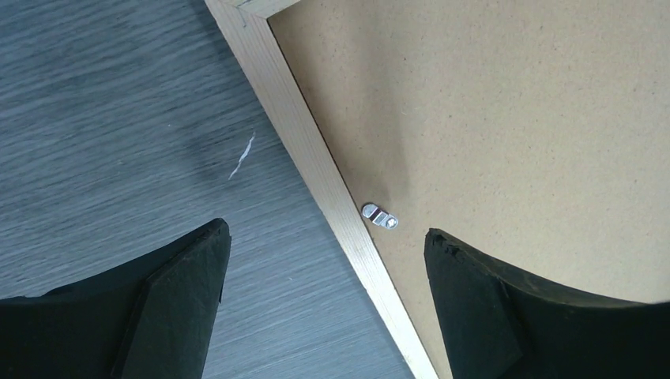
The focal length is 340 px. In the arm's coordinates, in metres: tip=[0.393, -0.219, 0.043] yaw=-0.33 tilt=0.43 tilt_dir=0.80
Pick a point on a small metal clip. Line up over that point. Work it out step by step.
Small metal clip: pixel (382, 219)
Where the gripper would land: (321, 211)
Gap right in the picture ≈ 0.034 m
Gap up in the picture ≈ -0.013 m
Picture right, in the arm's axes = (cos(yaw), sin(yaw)) = (cos(-0.33), sin(-0.33)) = (0.946, -0.324)
Picture up, in the arm's axes = (-sin(yaw), cos(yaw)) = (0.324, 0.946)
Move = gap right * picture right + gap up * picture up = 0.034 * (0.946, -0.324) + (-0.013) * (0.324, 0.946) = (0.028, -0.023) m
New position = tip + move = (0.393, -0.219) + (0.028, -0.023) = (0.421, -0.242) m
Distance to move = sqrt(0.028^2 + (-0.023)^2) = 0.036 m
Lined up already (within 0.02 m)? 0.036 >= 0.02, so no
